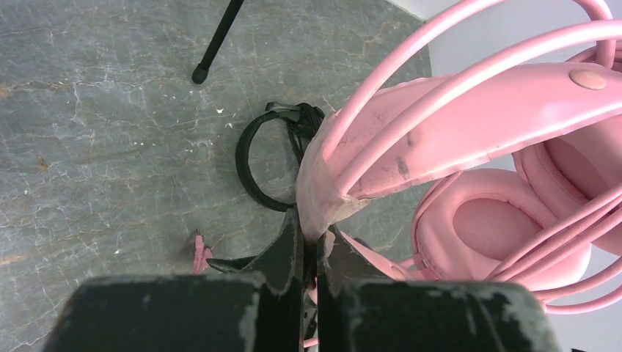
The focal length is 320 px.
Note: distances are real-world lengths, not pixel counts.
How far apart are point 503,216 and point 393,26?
2.306ft

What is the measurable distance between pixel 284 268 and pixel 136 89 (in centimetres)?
40.8

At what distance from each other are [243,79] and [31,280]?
35.7 centimetres

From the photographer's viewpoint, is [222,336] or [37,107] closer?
[222,336]

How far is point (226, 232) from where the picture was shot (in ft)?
1.473

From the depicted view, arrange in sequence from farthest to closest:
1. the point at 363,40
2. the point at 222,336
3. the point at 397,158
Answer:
the point at 363,40 → the point at 397,158 → the point at 222,336

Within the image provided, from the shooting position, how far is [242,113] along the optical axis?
1.601 feet

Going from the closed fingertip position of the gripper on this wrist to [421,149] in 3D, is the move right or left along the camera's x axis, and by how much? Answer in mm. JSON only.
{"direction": "right", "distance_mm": 37}

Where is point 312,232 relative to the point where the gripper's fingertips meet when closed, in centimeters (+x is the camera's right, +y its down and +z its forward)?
(0.1, 0.1, -4.0)

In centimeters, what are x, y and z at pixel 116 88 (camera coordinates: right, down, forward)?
(-24.4, -10.8, 38.4)

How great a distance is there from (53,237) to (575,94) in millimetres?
440

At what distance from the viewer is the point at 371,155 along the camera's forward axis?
9.5 cm

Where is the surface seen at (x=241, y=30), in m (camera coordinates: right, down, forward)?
(-0.119, -0.234, 0.505)

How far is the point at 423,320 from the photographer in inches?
1.23

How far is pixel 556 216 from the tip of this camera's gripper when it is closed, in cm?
13.2

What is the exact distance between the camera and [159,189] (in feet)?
1.315

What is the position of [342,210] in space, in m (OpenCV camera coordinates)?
(0.009, 0.011, 0.104)

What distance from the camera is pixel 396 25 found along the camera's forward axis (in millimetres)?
784

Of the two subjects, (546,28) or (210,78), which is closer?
(210,78)

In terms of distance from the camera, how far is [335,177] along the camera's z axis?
102mm

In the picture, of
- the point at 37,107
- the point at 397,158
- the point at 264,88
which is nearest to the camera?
the point at 397,158

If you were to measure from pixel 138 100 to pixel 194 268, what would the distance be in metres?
0.227

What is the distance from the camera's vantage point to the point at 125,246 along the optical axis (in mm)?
370

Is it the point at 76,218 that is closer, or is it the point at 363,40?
the point at 76,218

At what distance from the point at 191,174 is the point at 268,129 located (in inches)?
5.70

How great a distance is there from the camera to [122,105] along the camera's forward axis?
15.21 inches

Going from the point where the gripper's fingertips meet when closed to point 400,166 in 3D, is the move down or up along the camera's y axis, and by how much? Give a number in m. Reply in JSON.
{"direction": "up", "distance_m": 0.022}
